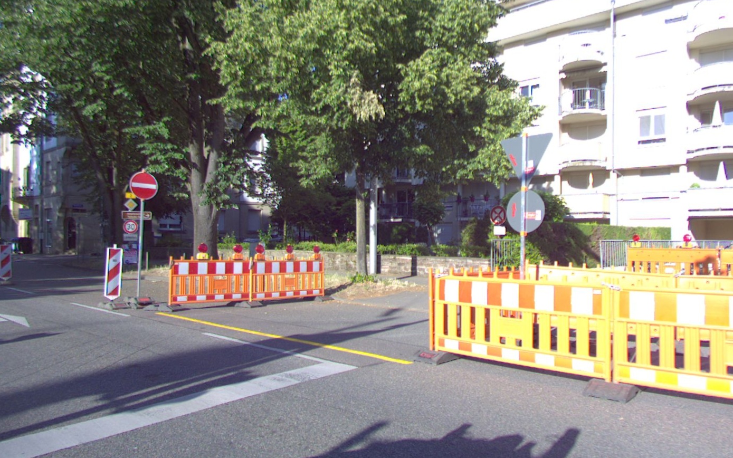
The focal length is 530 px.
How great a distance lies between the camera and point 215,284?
17.9 meters

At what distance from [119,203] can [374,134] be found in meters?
19.7

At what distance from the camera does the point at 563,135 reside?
2863cm

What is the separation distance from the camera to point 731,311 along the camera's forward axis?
444 cm

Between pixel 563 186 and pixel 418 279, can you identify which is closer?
pixel 418 279

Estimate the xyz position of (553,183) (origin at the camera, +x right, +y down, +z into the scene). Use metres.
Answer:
(10.54, -2.48, 29.07)

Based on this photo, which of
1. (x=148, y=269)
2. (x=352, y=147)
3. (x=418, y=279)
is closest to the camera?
(x=352, y=147)

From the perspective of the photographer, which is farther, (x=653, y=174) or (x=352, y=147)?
(x=653, y=174)

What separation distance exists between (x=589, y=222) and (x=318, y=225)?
58.6 feet

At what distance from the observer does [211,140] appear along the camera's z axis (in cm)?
2030

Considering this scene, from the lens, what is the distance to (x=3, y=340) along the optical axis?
8.07 metres

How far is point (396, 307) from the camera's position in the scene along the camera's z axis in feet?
40.0

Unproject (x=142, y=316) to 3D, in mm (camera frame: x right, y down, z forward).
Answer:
(-4349, 1662, 10484)

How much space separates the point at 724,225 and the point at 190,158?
26.0 meters

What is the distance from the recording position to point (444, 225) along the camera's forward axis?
34559mm

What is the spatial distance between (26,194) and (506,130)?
169 ft

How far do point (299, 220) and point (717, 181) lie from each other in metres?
25.2

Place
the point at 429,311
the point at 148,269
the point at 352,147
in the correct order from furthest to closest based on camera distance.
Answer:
the point at 148,269
the point at 352,147
the point at 429,311

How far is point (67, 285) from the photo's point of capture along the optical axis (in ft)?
60.7

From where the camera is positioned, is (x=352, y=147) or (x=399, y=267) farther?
(x=399, y=267)

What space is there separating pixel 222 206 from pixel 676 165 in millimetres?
20748

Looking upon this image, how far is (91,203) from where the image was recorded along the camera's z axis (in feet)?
119

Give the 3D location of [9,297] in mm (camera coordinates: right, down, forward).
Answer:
(-9242, 1732, 14167)
